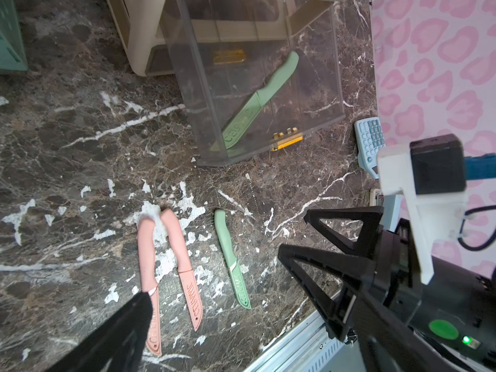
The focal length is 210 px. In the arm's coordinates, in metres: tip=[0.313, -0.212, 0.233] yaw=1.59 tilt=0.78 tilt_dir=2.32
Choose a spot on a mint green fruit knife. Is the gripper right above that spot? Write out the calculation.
Mint green fruit knife: at (224, 238)
Spot straight below the gripper: (154, 231)
Offset right in the image ≈ 0.098 m
Offset up in the image ≈ -0.020 m
Image right, in the arm's axes = (cos(yaw), sin(yaw)) = (cos(1.59), sin(1.59)) = (-0.019, 1.000)
Image up, in the arm's axes = (-sin(yaw), cos(yaw)) = (-1.000, -0.019)
Move = offset right × image right + offset up × image up = 0.098 × (-0.019, 1.000) + (-0.020) × (-1.000, -0.019) = (0.018, 0.098) m
New position = tip + move = (0.313, -0.212) + (0.018, 0.098) = (0.331, -0.114) m
Distance to move = √(0.018² + 0.098²) = 0.100 m
Lined up (within 0.02 m)? 0.100 ≥ 0.02, so no
